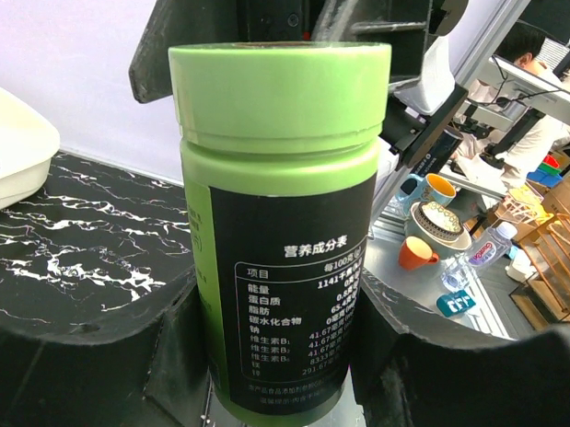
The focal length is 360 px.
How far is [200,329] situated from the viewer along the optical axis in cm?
11.2

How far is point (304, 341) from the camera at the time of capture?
0.092m

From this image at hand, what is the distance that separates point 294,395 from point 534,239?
3.048 m

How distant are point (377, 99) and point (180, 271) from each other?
0.541 metres

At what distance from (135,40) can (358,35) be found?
61.1 cm

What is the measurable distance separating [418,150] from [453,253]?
38.0 cm

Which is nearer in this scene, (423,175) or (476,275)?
(476,275)

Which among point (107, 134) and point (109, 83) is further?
point (107, 134)

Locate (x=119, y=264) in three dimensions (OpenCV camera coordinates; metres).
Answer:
(-0.249, 0.077, 0.534)

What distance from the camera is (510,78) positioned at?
753 millimetres

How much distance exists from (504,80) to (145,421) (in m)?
0.910

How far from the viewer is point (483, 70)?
75.4 cm

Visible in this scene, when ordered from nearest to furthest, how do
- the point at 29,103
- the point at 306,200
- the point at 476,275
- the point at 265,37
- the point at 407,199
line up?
1. the point at 306,200
2. the point at 265,37
3. the point at 29,103
4. the point at 476,275
5. the point at 407,199

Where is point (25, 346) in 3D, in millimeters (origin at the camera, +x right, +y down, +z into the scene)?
(-30, 15, 41)

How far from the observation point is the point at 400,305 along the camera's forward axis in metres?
0.093

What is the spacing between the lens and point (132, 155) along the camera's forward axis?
29.34 inches

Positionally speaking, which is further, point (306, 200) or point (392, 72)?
point (392, 72)

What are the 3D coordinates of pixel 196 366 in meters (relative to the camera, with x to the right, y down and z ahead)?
(-0.027, 0.047, 0.110)

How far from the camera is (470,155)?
1.293m

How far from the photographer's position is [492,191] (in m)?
1.277

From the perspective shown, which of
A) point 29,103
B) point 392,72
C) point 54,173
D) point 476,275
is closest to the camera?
point 392,72

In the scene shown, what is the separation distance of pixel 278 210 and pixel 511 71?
0.861 meters

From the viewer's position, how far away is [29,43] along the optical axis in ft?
2.029
